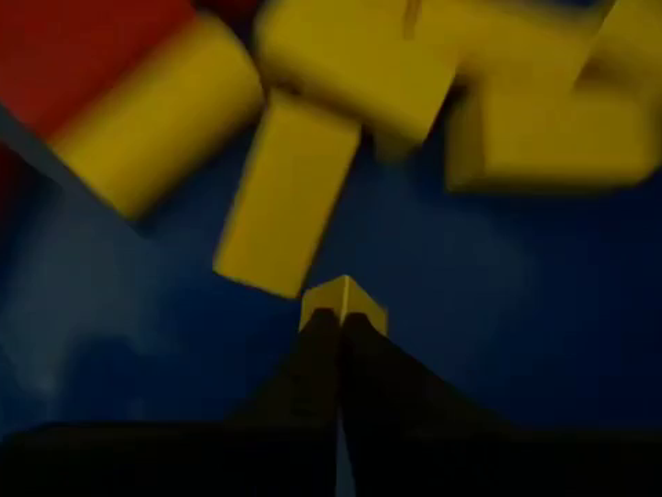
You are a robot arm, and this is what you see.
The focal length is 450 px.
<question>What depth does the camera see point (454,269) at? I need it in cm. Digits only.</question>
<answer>17.0</answer>
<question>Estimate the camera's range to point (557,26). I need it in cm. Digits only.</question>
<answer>15.9</answer>
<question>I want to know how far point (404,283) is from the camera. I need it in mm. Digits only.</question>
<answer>165</answer>
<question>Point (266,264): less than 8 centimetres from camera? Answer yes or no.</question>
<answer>No.</answer>
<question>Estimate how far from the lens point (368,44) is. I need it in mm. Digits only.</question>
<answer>143</answer>
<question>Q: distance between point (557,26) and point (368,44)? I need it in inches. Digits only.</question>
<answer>2.7</answer>
